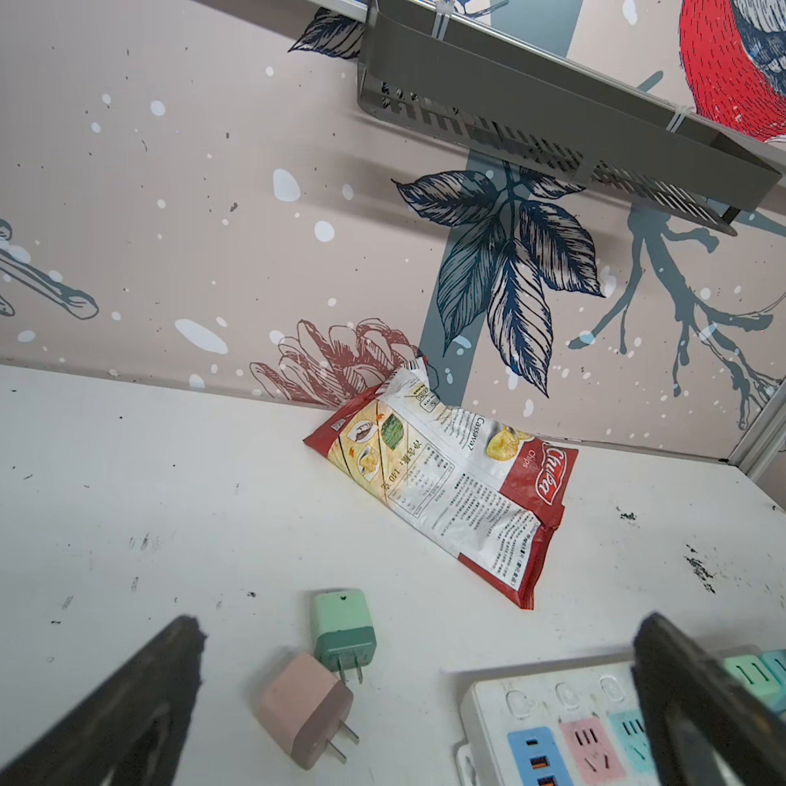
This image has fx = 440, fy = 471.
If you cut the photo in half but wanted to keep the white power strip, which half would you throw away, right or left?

left

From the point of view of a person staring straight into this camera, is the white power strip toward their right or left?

left

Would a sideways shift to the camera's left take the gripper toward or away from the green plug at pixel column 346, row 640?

toward

